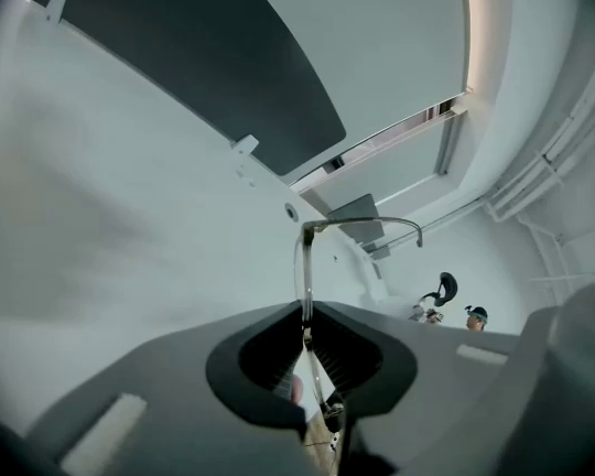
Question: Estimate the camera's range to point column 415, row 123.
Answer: About 66.9 cm

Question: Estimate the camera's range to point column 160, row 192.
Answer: About 18.2 cm

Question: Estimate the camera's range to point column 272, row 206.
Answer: About 42.3 cm

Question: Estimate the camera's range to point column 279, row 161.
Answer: About 43.6 cm

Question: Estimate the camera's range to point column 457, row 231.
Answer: About 189.6 cm

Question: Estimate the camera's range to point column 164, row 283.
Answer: About 15.6 cm

